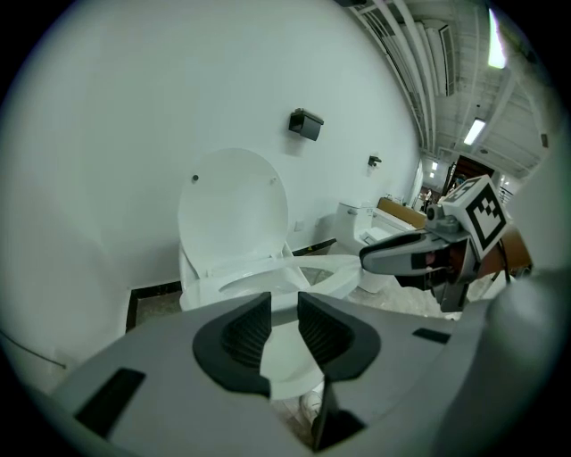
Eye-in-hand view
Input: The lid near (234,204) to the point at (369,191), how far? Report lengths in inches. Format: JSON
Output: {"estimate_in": 72.5}
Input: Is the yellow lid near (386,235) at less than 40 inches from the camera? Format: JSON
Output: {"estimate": null}
